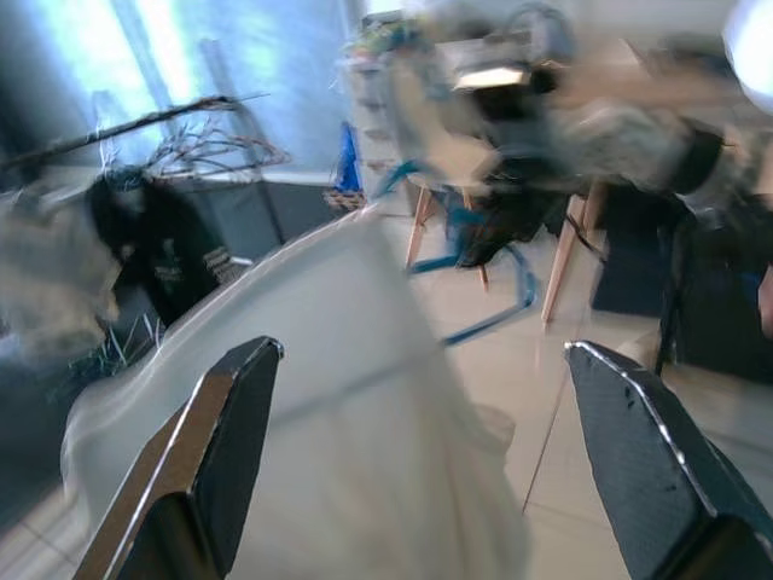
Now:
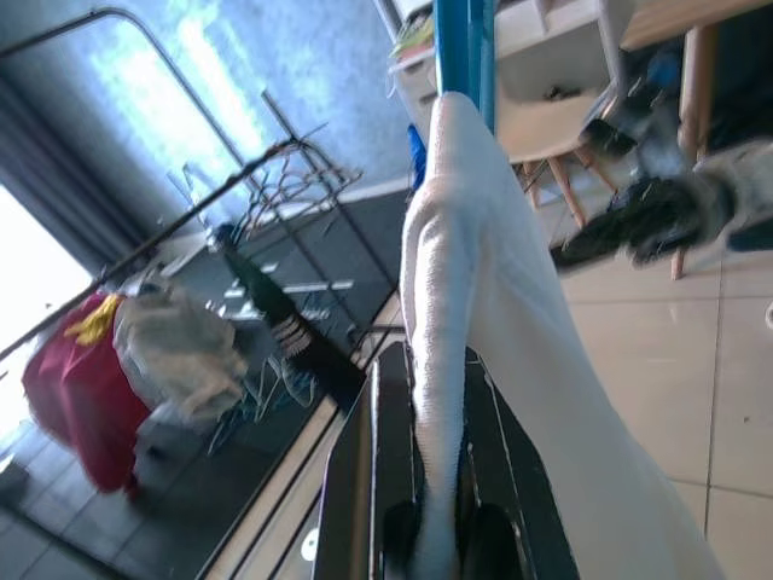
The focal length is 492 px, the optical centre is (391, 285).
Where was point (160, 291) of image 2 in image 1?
[38, 211]
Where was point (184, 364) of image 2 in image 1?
[47, 292]
